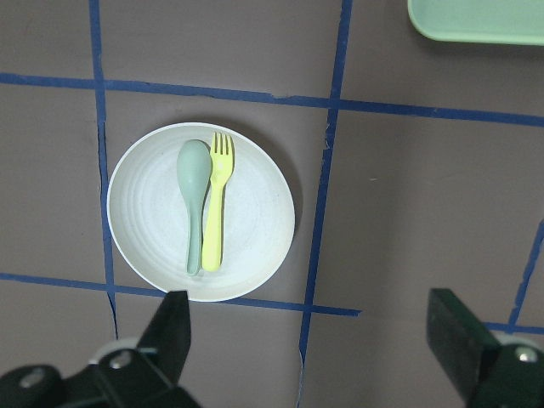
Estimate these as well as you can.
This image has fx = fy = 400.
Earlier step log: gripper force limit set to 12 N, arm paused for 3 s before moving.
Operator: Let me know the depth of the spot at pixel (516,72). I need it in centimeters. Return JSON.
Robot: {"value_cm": 38.1}
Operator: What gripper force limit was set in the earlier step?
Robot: 12 N
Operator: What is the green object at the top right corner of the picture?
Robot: It is a pale green, plastic-looking item with a rounded corner, only partly in view.
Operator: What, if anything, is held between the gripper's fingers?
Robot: nothing
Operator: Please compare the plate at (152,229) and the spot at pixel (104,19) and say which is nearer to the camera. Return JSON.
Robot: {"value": "spot at pixel (104,19)"}
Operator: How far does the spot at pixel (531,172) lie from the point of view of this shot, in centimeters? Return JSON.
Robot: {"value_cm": 41.0}
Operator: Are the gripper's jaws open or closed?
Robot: open
